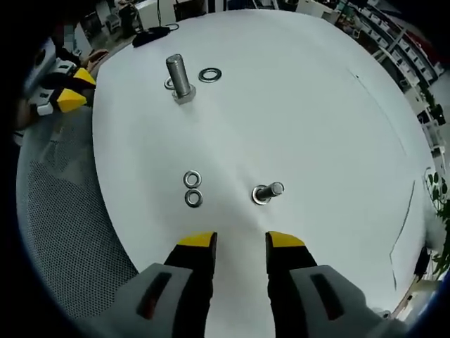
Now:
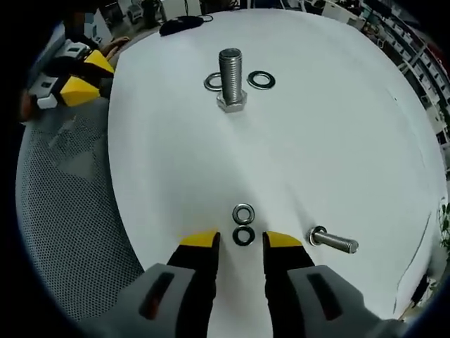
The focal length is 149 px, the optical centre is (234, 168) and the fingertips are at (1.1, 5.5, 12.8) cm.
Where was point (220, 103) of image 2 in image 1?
[174, 98]
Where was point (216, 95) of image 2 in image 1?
[172, 92]
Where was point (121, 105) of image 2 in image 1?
[103, 111]
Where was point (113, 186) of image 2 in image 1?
[101, 189]
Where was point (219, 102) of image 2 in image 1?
[174, 97]
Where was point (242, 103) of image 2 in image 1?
[190, 94]
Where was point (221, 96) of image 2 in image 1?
[175, 92]
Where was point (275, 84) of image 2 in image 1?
[222, 76]
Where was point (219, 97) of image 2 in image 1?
[174, 93]
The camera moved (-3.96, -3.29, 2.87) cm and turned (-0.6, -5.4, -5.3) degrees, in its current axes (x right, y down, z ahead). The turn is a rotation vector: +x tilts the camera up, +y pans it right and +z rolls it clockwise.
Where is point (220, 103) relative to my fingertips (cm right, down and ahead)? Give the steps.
In image 1: (174, 98)
Lens distortion: too large to triangulate
Estimated depth: about 15.0 cm
Right of the camera: about -1.6 cm
Down from the camera: about -7.0 cm
From the fingertips = (right, down, depth) - fingertips = (-1.6, -7.0, 15.0) - (1.1, 5.5, 12.8) = (-2.7, -12.5, 2.2) cm
Between the fingers? no
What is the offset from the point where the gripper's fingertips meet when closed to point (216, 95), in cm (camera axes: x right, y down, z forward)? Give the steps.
In image 1: (172, 92)
Lens distortion: too large to triangulate
Estimated depth: about 16.1 cm
Right of the camera: about -2.2 cm
Down from the camera: about -8.7 cm
From the fingertips = (right, down, depth) - fingertips = (-2.2, -8.7, 16.1) - (1.1, 5.5, 12.8) = (-3.3, -14.2, 3.3) cm
Between the fingers? no
